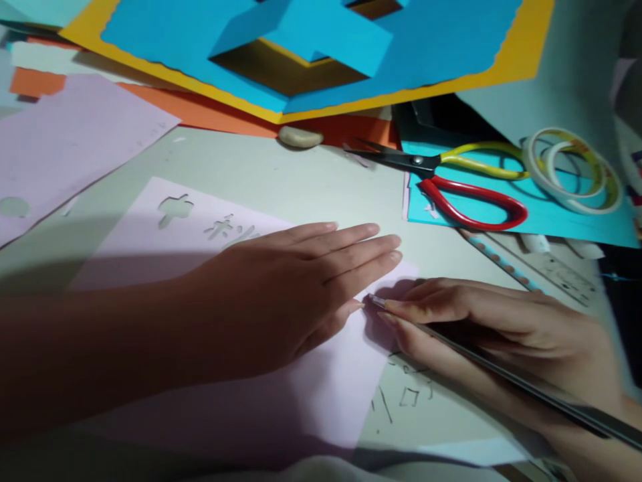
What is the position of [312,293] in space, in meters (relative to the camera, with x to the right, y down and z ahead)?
(-0.005, 0.037, 0.111)

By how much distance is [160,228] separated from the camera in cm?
13.1

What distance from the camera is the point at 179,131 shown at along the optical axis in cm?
15.0

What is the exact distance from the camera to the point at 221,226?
0.140 meters

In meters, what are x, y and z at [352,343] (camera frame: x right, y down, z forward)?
(0.022, 0.093, 0.145)

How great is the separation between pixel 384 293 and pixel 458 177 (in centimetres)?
15.1

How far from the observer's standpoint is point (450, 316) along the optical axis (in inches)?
4.43

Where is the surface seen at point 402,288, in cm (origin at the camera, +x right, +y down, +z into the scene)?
(6.1, 4.7, 16.1)

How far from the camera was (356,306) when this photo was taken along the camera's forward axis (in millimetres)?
139

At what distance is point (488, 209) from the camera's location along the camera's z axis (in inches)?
7.32

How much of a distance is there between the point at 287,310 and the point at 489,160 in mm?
238

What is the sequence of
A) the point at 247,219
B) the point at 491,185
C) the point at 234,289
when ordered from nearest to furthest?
the point at 234,289 < the point at 247,219 < the point at 491,185

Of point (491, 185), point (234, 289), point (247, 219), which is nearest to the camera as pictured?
point (234, 289)

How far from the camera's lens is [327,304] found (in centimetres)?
11.5

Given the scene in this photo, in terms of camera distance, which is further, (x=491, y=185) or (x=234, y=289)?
(x=491, y=185)

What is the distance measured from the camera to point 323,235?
14.3 centimetres

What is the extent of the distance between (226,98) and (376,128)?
0.428 ft

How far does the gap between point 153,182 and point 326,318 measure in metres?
0.161

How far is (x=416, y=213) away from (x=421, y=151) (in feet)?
0.258

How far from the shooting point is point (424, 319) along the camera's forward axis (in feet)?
0.391

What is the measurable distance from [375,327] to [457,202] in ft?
0.493
